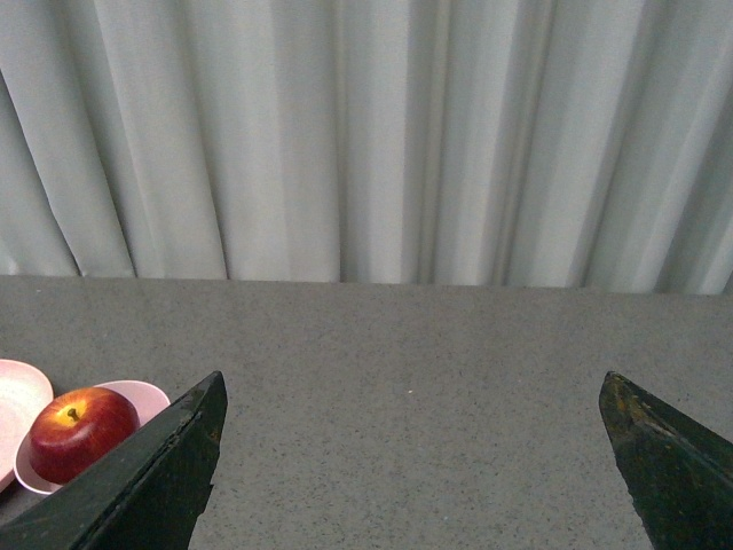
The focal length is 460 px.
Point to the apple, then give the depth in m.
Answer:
[80, 431], 0.350 m

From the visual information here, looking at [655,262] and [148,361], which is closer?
[148,361]

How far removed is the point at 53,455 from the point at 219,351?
228 millimetres

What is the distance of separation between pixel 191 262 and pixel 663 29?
0.700 metres

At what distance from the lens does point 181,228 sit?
0.646 meters

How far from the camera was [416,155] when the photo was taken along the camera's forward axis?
0.615 metres

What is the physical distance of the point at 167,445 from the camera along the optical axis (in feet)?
0.247

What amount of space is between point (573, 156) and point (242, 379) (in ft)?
1.680

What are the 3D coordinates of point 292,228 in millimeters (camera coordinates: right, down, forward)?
(-106, -74, 650)

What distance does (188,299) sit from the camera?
66.1 cm

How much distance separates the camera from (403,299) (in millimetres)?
667

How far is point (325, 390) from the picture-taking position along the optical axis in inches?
19.76

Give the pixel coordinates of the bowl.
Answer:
[143,397]

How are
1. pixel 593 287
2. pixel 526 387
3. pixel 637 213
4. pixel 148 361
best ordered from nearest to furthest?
pixel 526 387 → pixel 148 361 → pixel 637 213 → pixel 593 287

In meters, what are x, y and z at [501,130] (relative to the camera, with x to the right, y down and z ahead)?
(0.172, -0.194, 0.586)

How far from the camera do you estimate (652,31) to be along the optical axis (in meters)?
0.545

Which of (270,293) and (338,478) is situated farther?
(270,293)

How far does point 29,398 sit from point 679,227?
87.1 cm

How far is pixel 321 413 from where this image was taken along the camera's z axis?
18.59 inches
